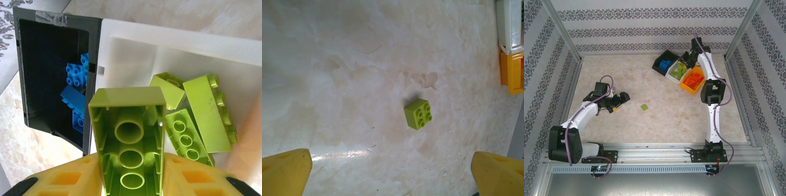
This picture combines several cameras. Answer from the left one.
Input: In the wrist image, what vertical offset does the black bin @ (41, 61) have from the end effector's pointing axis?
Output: up 3 centimetres
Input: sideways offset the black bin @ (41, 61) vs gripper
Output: left 11 centimetres
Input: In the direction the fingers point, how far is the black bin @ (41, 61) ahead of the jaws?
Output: around 13 centimetres
